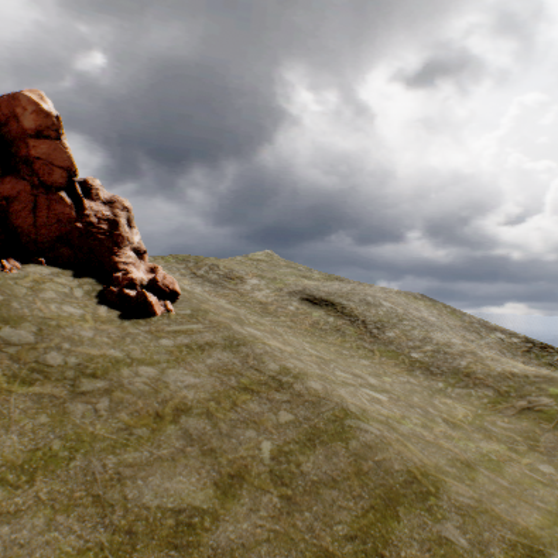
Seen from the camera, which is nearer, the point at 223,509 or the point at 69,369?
the point at 223,509

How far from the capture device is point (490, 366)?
1253 inches

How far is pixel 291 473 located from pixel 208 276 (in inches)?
1416

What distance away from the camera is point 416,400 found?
25037 millimetres

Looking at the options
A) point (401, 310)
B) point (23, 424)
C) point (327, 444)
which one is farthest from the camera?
point (401, 310)

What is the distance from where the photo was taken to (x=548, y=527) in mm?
14266

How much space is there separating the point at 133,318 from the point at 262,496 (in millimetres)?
10326

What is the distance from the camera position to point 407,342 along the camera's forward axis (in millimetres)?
35799

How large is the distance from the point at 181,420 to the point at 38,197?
13562 millimetres

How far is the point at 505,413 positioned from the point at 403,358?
832 centimetres

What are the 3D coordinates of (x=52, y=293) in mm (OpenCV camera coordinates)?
(-9273, 489, 20224)

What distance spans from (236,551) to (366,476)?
179 inches

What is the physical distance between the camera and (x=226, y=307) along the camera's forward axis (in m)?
26.2

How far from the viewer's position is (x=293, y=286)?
50.5m

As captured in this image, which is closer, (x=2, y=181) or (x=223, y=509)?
(x=223, y=509)

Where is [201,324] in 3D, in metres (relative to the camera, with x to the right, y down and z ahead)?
(-3.36, 1.97, 21.26)

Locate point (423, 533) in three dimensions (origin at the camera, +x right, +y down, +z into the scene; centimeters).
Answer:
(391, 670, 1233)

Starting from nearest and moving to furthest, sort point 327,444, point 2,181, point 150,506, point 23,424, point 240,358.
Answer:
point 150,506 < point 23,424 < point 327,444 < point 240,358 < point 2,181

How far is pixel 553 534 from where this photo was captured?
13821 mm

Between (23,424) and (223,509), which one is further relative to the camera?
(23,424)

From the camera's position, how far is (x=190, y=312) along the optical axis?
72.8 feet

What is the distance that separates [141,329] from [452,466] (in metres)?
13.0

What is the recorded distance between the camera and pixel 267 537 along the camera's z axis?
11578 millimetres
